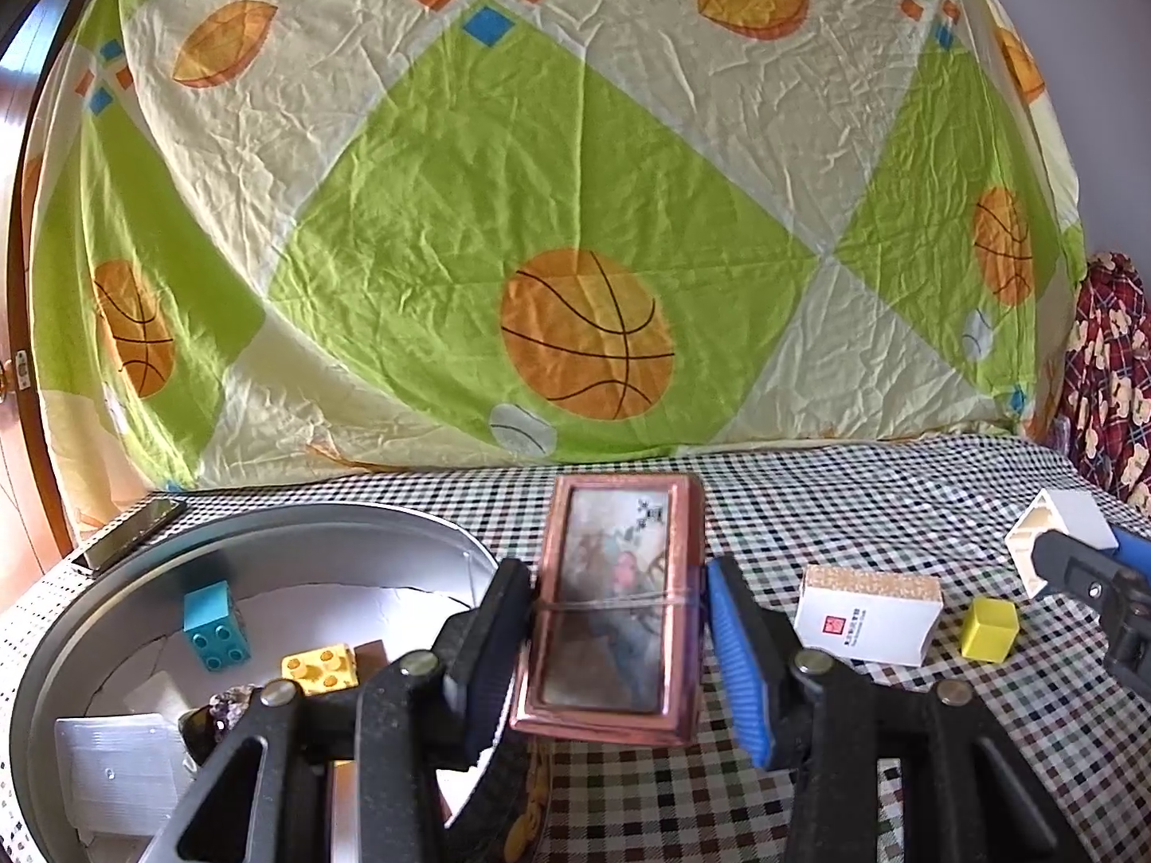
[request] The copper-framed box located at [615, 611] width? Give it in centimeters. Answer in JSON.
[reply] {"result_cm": 4}
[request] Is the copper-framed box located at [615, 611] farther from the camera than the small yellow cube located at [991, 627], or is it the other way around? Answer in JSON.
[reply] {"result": "small yellow cube"}
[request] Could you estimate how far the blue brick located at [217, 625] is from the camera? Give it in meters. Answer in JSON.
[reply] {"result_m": 0.18}
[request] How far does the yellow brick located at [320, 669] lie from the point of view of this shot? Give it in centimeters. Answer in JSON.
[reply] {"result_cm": 16}
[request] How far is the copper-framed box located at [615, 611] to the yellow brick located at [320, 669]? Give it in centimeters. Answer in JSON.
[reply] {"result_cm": 14}
